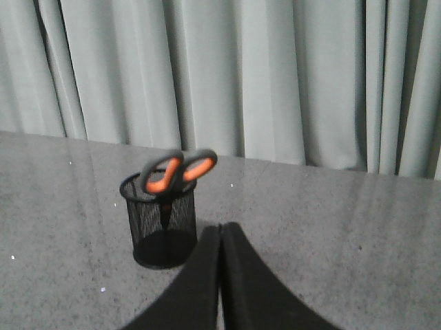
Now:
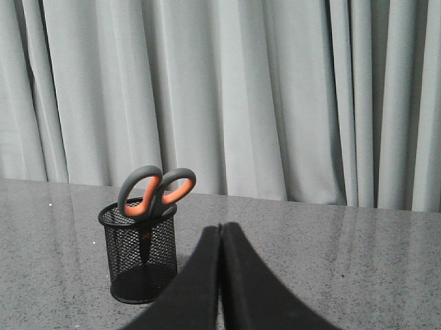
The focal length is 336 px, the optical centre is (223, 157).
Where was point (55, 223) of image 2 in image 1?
[77, 183]
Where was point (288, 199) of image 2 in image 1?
[306, 162]
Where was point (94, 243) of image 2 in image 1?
[115, 204]
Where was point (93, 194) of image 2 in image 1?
[111, 153]
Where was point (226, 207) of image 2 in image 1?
[243, 171]
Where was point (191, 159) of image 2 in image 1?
[209, 119]
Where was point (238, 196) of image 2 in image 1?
[256, 158]
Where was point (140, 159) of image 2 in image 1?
[157, 121]
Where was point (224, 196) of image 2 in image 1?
[242, 159]
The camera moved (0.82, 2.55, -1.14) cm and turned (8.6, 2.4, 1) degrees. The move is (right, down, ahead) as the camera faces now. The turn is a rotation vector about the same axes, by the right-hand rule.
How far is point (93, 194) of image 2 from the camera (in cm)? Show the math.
Same point in image 1: (111, 153)
Lens distortion: small
Without the rotation = (111, 153) rotated by (-8.6, -2.4, -1) degrees = (94, 206)
Parallax in y = 206 − 194 = 12 px
Pixels from centre = 206 − 157 = 49 px
Depth = (focal length × move down − pixels from centre × move ahead) / parallax = (336 × 2.55 − 49 × (-1.14)) / 12 = (856.8 − (-55.86)) / 12 = 912.66 / 12 = 76.1 cm
